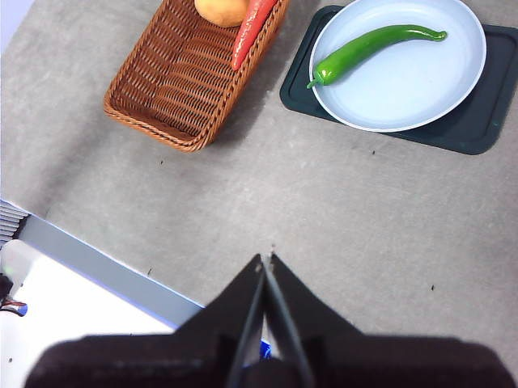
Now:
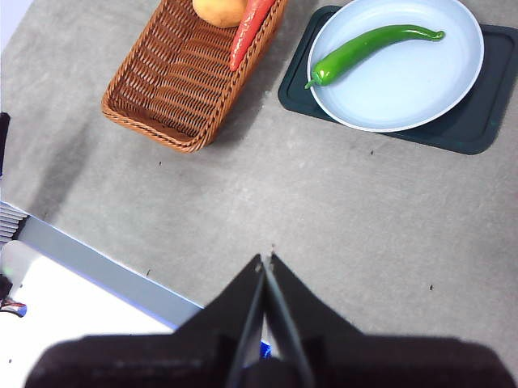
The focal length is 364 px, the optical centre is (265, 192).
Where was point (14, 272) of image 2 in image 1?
[14, 271]
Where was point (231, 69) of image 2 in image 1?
[233, 68]
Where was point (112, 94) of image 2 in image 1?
[114, 94]
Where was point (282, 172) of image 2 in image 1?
[283, 172]
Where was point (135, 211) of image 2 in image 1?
[136, 210]
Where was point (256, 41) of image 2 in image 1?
[258, 41]
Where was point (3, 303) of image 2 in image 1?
[4, 302]
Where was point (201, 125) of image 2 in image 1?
[202, 125]
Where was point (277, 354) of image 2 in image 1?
on the gripper
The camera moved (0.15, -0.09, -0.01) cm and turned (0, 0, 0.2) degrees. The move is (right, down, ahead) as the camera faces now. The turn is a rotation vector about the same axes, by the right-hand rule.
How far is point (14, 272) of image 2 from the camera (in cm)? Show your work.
Same point in image 1: (14, 271)
Lens distortion: small
With the camera's turn undone = (14, 271) rotated by (0, 0, -0.2) degrees = (14, 272)
Disparity in x = 14 − 14 = 0 px, too small to triangulate
Depth by eye ≈ 62.4 cm
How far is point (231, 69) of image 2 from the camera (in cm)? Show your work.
Same point in image 1: (233, 68)
Lens distortion: small
With the camera's turn undone = (233, 68) rotated by (0, 0, -0.2) degrees = (233, 68)
Disparity in x = 233 − 231 = 2 px, too small to triangulate
Depth by eye ≈ 49.5 cm
